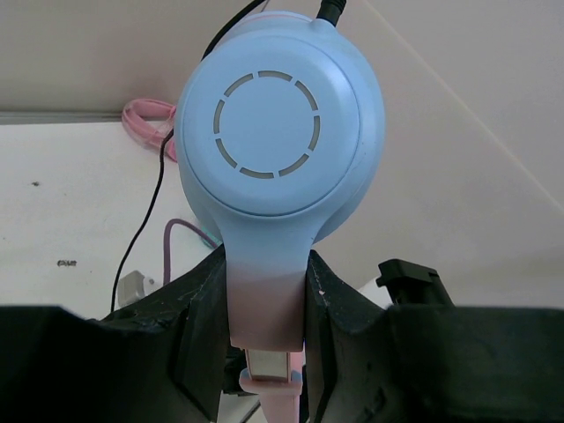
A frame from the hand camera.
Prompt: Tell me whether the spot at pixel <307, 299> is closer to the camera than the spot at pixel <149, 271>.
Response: Yes.

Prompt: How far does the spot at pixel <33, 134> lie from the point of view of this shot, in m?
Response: 0.672 m.

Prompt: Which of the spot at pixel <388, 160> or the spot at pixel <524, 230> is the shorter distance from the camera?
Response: The spot at pixel <524, 230>.

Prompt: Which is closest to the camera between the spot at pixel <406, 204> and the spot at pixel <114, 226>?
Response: The spot at pixel <114, 226>.

